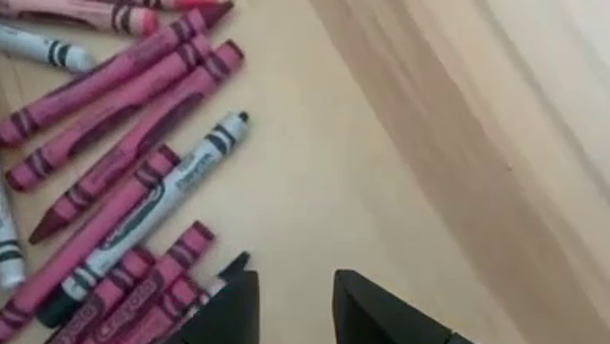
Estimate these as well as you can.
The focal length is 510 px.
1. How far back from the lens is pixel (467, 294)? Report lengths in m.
0.162 metres.
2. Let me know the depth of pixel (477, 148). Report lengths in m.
0.171 metres.
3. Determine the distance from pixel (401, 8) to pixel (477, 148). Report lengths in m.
0.054 metres.
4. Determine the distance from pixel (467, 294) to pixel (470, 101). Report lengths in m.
0.063 metres.
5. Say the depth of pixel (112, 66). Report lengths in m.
0.166 metres.
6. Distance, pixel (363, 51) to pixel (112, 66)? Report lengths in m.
0.084 metres.
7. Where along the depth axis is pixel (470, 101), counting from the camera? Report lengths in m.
0.174 metres.
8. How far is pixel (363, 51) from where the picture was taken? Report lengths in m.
0.176 metres.
